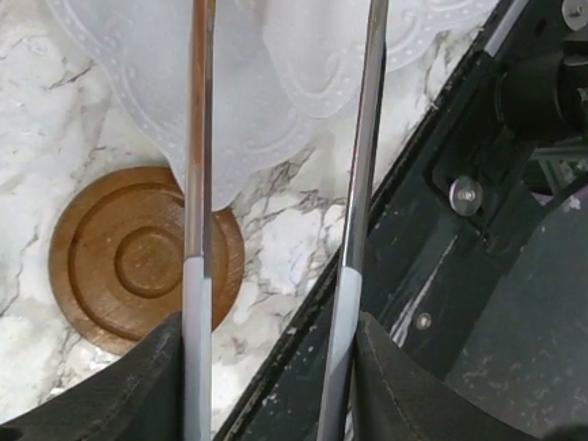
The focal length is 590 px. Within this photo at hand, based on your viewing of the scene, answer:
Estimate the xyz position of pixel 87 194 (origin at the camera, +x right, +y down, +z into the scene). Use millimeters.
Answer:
(-110, -13, 316)

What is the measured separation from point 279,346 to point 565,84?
25.3 centimetres

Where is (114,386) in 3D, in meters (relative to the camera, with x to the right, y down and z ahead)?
(-0.029, 0.027, 0.095)

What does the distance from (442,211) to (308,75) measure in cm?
24.2

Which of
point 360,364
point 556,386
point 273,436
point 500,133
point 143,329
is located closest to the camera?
point 360,364

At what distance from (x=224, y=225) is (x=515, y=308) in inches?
10.23

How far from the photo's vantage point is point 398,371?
0.102 meters

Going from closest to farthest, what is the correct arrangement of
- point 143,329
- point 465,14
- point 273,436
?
point 465,14, point 143,329, point 273,436

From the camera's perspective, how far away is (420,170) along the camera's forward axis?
422 millimetres

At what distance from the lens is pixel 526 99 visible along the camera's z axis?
41.2cm

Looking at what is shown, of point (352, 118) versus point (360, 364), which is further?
point (352, 118)

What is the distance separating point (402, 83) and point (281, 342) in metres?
0.196

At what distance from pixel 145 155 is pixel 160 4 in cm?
8.3

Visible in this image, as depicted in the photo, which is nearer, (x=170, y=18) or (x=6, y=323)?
(x=6, y=323)

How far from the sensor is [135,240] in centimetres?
33.0

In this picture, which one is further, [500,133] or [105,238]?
[500,133]

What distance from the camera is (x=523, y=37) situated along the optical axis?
1.479ft

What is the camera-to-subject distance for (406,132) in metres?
0.416

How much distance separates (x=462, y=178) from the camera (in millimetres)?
431

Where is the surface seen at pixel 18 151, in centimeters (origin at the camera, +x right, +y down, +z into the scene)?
(-14.3, -3.6, 30.8)

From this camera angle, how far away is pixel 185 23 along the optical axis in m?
0.338

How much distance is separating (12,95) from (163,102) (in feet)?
0.250

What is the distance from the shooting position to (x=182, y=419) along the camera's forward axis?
4.41 inches
